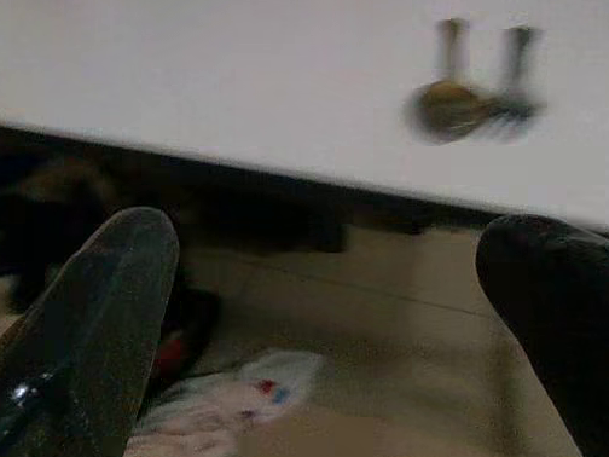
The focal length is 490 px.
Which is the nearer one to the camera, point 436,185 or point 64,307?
point 64,307

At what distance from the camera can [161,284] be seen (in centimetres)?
9.0

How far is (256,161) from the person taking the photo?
0.777 ft

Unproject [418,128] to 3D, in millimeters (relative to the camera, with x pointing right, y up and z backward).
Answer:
(59, 52, -254)

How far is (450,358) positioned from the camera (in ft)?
2.902

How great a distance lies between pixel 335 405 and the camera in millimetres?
838

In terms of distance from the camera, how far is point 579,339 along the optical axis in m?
0.076

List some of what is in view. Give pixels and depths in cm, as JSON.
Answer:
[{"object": "spoon", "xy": [448, 109], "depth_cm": 26.0}]

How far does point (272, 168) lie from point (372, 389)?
2.304ft

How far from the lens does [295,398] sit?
839 mm

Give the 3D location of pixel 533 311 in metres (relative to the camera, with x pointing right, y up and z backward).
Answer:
(0.040, -0.014, -0.088)

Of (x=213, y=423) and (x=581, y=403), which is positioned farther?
(x=213, y=423)

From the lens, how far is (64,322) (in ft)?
0.206

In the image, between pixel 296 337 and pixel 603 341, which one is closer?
pixel 603 341

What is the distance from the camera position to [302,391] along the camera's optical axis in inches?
33.36

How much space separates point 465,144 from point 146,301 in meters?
0.204

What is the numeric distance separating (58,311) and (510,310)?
78 mm

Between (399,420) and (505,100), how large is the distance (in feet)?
2.192
